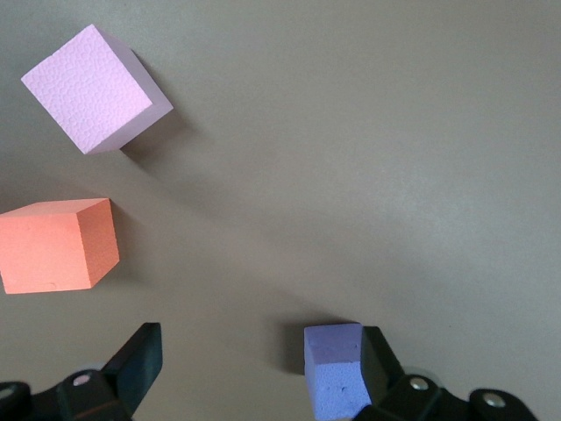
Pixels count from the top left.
### What's the lateral misalignment of the orange block at (55, 245) relative to the jaws? Use a full sentence.
In the left-right direction, the orange block at (55, 245) is displaced from the claw by 15.6 cm to the left.

### how far do the fingers have to go forward to get to the orange block at (55, 245)
Use a full sentence.
Ignoring sideways offset, the orange block at (55, 245) is ahead of the fingertips along the tool axis by 8.5 cm.

